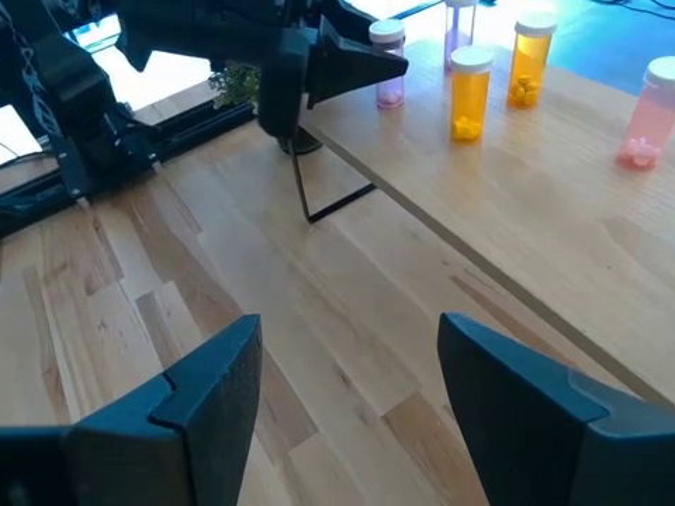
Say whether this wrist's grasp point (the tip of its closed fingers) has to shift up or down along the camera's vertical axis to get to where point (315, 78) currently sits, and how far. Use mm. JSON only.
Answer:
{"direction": "up", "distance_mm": 140}

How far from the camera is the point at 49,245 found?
0.544m

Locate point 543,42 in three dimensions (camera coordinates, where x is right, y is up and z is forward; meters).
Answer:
(0.141, 0.144, 0.319)

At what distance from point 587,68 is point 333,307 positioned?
7.649 feet

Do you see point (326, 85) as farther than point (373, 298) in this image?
No

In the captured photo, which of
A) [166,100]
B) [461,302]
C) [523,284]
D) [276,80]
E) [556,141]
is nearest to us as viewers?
[523,284]

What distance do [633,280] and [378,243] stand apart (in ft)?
0.869

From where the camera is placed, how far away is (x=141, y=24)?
0.979ft

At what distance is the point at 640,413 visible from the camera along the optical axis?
63mm

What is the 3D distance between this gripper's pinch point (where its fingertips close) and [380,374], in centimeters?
28.7

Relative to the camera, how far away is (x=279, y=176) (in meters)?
0.577

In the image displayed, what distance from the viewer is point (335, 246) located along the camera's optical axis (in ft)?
1.593

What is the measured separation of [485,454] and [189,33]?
318 millimetres

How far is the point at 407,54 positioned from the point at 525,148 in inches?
6.93

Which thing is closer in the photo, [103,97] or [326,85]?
[326,85]

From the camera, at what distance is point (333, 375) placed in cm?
38.7

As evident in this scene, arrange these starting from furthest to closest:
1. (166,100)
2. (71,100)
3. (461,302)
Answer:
(166,100)
(71,100)
(461,302)

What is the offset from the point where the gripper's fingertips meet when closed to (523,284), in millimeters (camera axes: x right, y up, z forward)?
(94, 2, 138)

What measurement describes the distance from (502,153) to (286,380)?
24.7 centimetres

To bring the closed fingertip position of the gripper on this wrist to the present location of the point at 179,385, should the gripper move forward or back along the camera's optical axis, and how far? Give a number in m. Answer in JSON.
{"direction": "back", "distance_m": 0.041}

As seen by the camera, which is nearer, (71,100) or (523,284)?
(523,284)

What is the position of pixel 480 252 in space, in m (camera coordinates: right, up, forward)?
(0.081, 0.000, 0.266)

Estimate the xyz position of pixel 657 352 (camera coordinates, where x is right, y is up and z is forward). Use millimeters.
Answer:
(146, -45, 214)

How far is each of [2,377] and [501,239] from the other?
0.464m

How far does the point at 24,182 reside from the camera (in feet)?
2.094

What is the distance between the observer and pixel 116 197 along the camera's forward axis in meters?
0.593

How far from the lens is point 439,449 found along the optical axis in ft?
1.108
